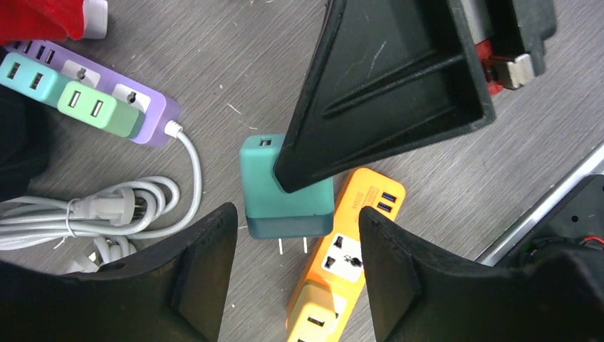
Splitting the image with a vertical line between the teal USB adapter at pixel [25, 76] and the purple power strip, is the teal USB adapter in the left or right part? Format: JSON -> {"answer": "left"}
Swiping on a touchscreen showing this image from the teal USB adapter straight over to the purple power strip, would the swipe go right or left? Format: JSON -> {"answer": "right"}
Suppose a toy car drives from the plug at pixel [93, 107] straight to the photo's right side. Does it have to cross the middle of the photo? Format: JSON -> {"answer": "yes"}
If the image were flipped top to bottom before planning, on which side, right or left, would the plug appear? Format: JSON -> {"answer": "left"}
